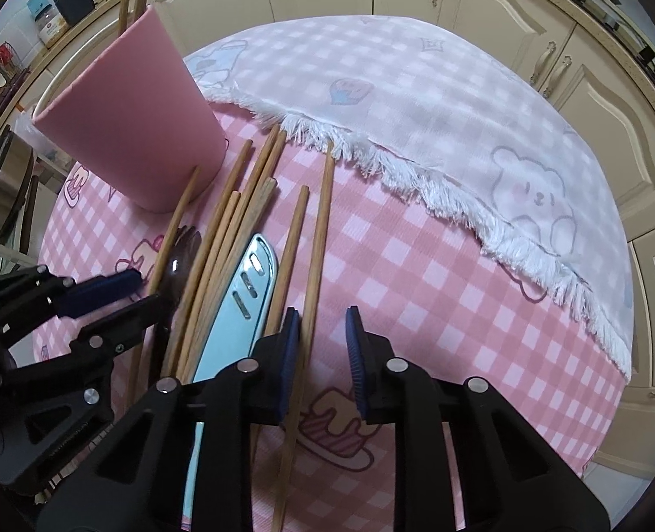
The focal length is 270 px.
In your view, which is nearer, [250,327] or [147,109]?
[147,109]

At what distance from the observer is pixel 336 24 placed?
182 millimetres

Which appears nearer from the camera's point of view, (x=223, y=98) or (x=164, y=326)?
(x=164, y=326)

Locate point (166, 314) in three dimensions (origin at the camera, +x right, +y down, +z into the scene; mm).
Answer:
(-93, 30, 134)

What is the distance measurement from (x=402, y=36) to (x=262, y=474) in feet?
1.14

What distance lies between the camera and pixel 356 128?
147 mm

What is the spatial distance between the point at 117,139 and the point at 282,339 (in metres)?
0.11

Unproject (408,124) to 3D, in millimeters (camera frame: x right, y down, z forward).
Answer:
(52, -88, 147)

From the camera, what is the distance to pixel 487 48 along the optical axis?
18.2 cm

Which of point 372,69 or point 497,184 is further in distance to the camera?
point 372,69

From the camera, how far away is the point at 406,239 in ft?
0.44

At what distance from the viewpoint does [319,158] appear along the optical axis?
0.15 meters

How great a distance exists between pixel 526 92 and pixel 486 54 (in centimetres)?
5.7

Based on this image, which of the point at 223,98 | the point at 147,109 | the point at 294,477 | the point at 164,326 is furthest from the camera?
the point at 223,98

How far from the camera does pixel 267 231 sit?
14.2 centimetres

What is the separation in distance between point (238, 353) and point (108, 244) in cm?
13.5

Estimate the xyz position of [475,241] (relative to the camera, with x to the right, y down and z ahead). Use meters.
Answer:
(0.082, -0.012, 0.132)

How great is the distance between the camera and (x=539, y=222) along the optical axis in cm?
12.8

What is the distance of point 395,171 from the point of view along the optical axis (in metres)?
0.14

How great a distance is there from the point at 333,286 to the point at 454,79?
18.5 centimetres

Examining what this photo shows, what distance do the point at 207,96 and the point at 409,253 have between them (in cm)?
18.5

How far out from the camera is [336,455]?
0.374ft

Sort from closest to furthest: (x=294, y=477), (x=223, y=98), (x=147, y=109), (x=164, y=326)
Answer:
1. (x=147, y=109)
2. (x=294, y=477)
3. (x=164, y=326)
4. (x=223, y=98)
